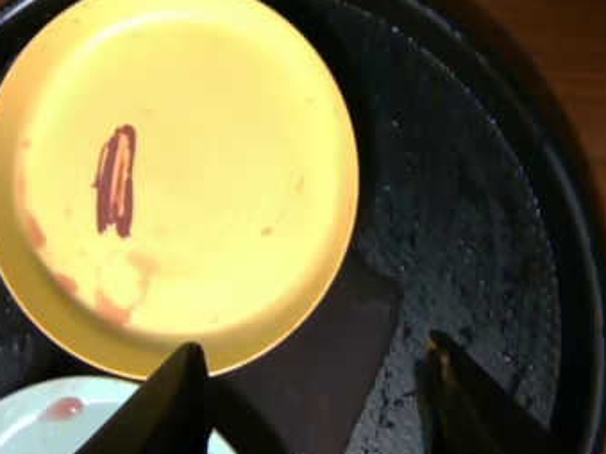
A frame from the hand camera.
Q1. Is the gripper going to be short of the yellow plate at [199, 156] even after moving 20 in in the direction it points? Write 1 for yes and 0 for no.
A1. 0

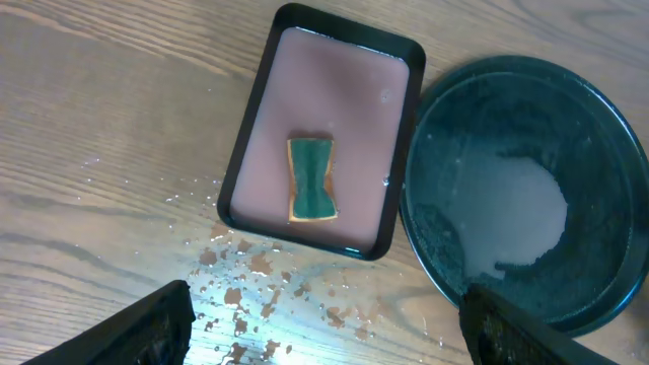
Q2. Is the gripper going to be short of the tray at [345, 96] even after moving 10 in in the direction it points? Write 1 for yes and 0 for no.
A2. 1

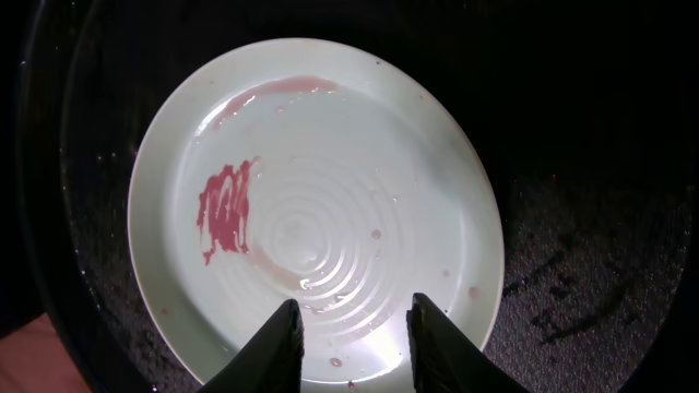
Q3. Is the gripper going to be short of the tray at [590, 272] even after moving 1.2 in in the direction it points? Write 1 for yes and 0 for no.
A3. 1

